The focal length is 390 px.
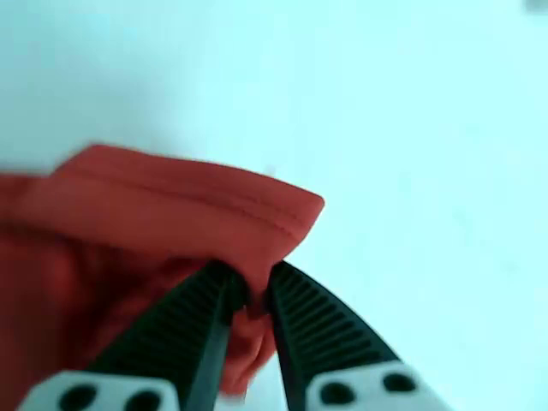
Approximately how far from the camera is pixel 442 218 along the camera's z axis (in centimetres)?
22.8

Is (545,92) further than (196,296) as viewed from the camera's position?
Yes

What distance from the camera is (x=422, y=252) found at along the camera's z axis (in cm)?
23.3

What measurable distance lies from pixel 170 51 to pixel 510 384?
0.29 metres

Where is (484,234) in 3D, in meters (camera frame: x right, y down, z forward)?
(0.124, 0.017, 0.228)

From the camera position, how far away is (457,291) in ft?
0.78

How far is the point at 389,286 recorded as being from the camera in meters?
0.24

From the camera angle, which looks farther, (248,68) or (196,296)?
(248,68)

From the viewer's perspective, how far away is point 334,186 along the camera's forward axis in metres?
0.23

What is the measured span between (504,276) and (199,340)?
211 mm

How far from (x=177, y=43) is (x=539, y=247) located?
238 millimetres

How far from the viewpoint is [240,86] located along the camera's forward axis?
0.718 ft

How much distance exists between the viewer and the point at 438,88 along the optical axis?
0.699 ft

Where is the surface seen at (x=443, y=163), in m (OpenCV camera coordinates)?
(0.097, -0.024, 0.221)

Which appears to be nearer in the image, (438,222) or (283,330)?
(283,330)

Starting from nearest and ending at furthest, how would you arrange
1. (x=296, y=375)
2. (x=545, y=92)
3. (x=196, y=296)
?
(x=296, y=375)
(x=196, y=296)
(x=545, y=92)

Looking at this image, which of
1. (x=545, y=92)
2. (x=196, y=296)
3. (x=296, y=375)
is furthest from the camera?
(x=545, y=92)

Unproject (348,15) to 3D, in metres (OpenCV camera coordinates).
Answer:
(0.040, -0.101, 0.207)

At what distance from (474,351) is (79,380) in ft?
0.80

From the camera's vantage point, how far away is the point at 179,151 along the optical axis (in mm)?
229

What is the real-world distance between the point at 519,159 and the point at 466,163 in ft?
0.09

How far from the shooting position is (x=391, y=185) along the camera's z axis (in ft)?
0.74

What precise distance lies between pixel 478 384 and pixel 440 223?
11.1cm
